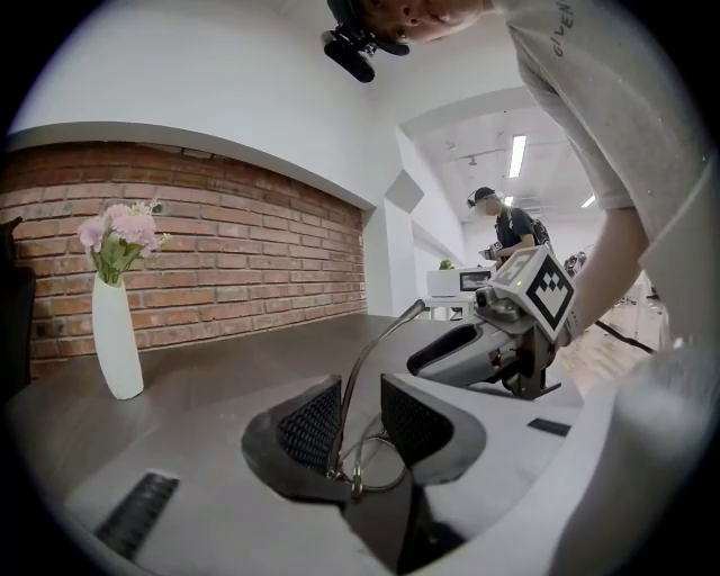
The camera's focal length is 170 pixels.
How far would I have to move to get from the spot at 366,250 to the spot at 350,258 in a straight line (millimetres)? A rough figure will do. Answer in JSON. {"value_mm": 154}
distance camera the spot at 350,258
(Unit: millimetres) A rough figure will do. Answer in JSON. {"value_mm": 1055}
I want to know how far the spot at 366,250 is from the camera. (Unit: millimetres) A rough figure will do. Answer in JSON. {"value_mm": 1145}
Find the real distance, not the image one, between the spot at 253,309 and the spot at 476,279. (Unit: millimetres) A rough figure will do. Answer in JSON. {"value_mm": 1582}
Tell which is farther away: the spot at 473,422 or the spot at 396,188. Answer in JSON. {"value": "spot at 396,188"}
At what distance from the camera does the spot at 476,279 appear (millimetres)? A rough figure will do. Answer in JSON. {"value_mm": 1294}
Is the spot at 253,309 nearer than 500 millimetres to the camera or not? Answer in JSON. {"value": false}
